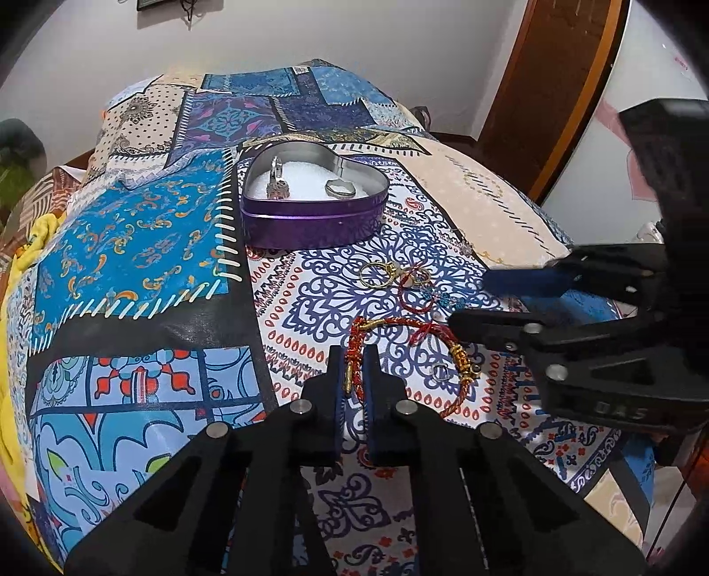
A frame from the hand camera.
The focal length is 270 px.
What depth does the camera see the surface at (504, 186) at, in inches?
12.0 in
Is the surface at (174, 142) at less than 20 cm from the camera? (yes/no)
No
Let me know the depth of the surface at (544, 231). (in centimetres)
25.9 cm
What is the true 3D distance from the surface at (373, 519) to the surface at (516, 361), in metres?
0.110 m
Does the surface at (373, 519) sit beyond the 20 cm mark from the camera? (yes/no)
No
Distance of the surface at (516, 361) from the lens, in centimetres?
13.0 cm
